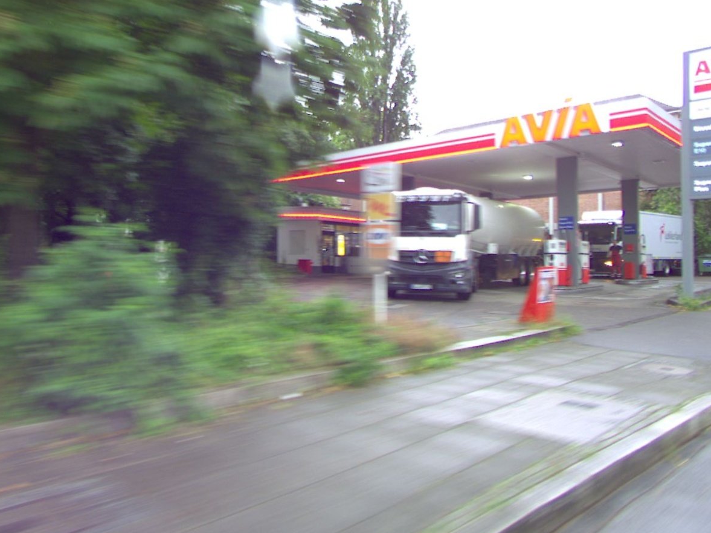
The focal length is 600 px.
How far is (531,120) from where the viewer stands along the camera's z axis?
66.0 feet

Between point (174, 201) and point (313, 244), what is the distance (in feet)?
73.2

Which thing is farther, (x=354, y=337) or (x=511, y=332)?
(x=511, y=332)

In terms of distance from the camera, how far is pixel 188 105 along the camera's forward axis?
5.68 metres

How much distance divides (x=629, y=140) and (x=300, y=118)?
15371 mm

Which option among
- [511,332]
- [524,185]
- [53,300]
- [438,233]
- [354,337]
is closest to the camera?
[53,300]

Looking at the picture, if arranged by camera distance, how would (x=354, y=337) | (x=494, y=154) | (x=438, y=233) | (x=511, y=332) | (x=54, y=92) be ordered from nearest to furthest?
(x=54, y=92)
(x=354, y=337)
(x=511, y=332)
(x=438, y=233)
(x=494, y=154)

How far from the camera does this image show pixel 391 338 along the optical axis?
725cm

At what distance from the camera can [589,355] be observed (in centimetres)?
851

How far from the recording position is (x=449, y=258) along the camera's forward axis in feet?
54.1

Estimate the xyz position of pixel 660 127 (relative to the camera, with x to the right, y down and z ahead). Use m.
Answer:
(8.71, -3.91, 18.92)

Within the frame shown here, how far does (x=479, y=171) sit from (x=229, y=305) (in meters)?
20.5

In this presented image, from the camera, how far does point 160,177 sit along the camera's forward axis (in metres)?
9.84

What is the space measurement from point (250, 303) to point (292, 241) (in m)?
24.1

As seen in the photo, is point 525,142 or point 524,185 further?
point 524,185

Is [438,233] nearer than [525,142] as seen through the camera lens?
Yes

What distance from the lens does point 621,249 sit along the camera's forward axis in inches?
1283

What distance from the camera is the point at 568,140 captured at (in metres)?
21.1

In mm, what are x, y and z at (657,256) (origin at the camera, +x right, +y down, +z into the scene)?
(13695, -467, 30268)

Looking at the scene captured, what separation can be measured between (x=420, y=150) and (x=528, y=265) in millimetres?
6576

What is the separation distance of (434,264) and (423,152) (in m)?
7.10

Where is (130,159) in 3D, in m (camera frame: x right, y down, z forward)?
(-3.86, -1.77, 9.81)

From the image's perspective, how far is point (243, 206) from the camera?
7949 mm
